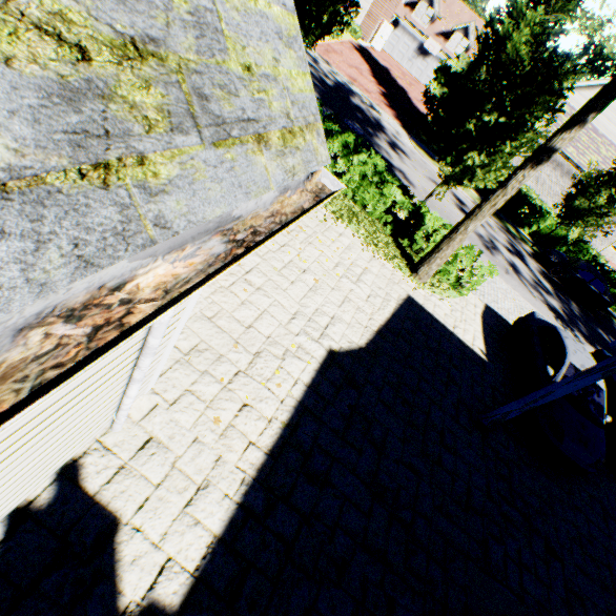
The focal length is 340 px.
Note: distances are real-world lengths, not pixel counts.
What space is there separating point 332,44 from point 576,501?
3268cm

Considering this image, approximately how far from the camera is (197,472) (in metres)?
4.05

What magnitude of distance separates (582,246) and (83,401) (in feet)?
96.8

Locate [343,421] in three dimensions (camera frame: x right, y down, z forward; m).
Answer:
(0.59, 1.89, 5.64)

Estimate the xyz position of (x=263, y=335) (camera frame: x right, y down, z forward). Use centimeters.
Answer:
(-77, 48, 583)

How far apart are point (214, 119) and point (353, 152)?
32.6 feet

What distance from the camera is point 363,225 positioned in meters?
10.6

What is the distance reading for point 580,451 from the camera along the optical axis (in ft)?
24.6

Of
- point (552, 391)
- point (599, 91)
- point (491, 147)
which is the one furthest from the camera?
point (491, 147)

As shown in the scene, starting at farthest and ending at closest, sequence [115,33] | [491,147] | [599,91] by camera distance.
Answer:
[491,147]
[599,91]
[115,33]

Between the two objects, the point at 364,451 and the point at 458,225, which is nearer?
the point at 364,451

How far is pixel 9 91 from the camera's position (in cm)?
87

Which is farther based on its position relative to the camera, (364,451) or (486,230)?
(486,230)

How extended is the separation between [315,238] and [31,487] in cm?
713

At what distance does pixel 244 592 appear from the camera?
3604mm

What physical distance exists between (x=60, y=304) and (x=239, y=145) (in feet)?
3.52

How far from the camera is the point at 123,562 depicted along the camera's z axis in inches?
128

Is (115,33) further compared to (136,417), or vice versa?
(136,417)

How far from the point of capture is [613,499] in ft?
28.5

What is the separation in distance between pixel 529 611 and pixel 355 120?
19.9 metres

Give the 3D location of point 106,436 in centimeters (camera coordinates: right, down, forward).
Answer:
(-224, 144, 379)

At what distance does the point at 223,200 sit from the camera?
154cm

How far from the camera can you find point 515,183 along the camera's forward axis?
8402mm
